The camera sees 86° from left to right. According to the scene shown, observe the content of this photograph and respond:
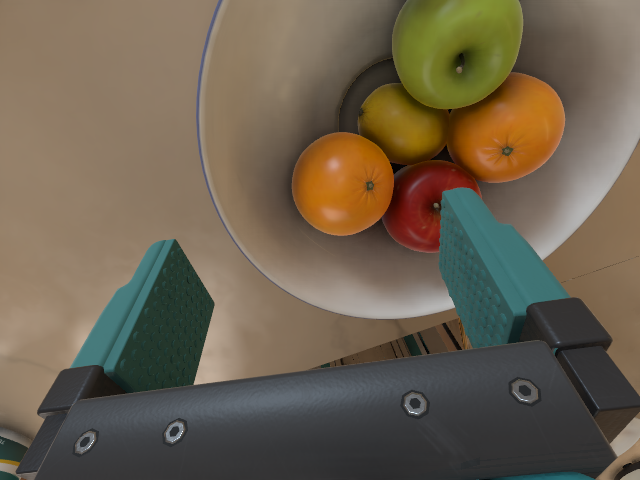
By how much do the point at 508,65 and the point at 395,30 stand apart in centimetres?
7.3

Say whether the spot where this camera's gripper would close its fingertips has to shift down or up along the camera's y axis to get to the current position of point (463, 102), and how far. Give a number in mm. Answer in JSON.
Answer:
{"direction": "up", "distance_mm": 93}

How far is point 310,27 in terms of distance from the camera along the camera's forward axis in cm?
22.1

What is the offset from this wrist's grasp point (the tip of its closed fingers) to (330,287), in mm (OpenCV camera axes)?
(11, 34, 153)

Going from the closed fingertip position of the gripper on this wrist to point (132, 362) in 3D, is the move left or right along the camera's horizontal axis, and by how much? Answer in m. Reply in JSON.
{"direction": "left", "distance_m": 0.048}

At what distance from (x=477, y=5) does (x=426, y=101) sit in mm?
55

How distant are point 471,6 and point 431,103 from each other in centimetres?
5.4

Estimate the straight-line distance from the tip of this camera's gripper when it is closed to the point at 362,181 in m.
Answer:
0.106

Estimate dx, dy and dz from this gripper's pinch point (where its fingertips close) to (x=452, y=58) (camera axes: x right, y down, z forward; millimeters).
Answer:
(81, -114, 72)

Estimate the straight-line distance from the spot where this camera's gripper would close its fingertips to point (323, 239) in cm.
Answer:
16.5

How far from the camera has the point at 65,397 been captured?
78 millimetres

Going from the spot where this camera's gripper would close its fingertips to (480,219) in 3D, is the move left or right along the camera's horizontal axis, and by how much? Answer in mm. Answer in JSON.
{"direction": "right", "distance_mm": 49}

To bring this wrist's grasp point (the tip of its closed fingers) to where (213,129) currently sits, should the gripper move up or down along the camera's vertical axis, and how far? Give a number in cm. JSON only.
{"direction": "up", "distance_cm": 7.0}

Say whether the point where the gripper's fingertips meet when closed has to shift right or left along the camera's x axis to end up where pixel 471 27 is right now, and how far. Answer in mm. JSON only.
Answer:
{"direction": "right", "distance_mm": 84}

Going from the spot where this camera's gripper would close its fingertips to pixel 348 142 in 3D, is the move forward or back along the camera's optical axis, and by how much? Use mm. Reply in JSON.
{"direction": "forward", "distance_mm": 96}

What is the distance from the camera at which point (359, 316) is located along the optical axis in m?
0.280

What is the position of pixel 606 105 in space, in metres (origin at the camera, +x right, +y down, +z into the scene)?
(0.200, -0.094, 0.238)

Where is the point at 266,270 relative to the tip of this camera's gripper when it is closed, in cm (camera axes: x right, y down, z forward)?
(-3.6, 1.7, 11.4)

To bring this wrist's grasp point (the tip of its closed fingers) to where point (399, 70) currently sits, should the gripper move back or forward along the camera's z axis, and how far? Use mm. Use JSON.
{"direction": "forward", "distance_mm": 90}

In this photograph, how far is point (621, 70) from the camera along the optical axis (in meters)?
0.222
